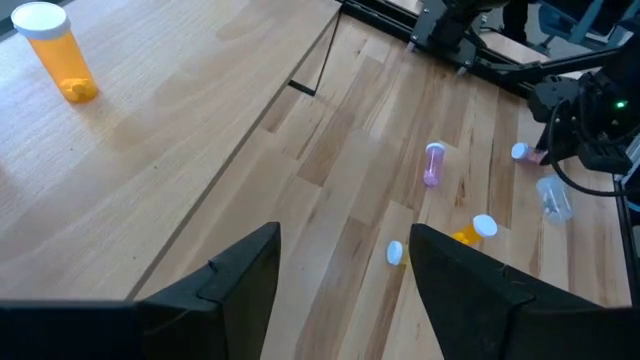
1. Scanning the photo from its left edge to its right, does the centre come before or after the pink bottle seen at 432,178?
before
2. If the white cap seen at 41,21 were moved halfway toward the pink bottle seen at 432,178, would it then be left of the pink bottle seen at 432,178 in the camera's view?
yes
3. In the camera image, does the white cap seen at 41,21 fail to be on the gripper's left?
no
4. Scanning the photo from top to bottom, which of the white cap seen at 41,21 or the pink bottle seen at 432,178 would you reach first?
the white cap
5. If a depth image from this camera shows near things brighter, would the white cap seen at 41,21 appear darker than the pink bottle seen at 432,178?
no
6. If the image is revealed gradually from the bottom up, which of the pink bottle seen at 432,178 or the white cap seen at 41,21 appears first?
the pink bottle
